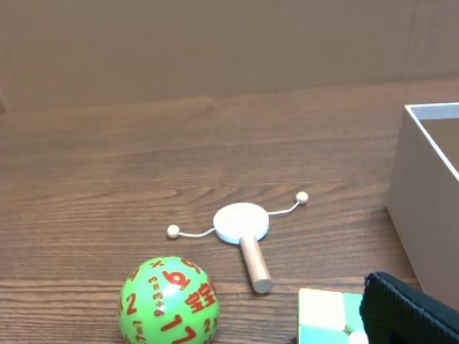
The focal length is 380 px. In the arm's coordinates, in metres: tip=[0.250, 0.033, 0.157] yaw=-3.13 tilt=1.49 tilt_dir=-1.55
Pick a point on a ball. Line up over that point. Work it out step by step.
Ball: pixel (169, 307)
Where the gripper would land: below the image
Error right in the image ~ -0.019 m
Error up in the image ~ 0.075 m
Image right, in the arm's axes = (cos(yaw), sin(yaw)) = (cos(-3.13), sin(-3.13)) = (-1.000, -0.012)
Image up, in the arm's axes = (-sin(yaw), cos(yaw)) = (0.012, -1.000)
Move = error right * image right + error up * image up = -0.019 * (-1.000, -0.012) + 0.075 * (0.012, -1.000) = (0.020, -0.075) m
New position = tip + move = (0.250, 0.033) + (0.020, -0.075) = (0.270, -0.042) m
Length of the move = sqrt(0.020**2 + (-0.075)**2) = 0.078 m
Already lined up (within 0.02 m)? 0.078 >= 0.02, so no
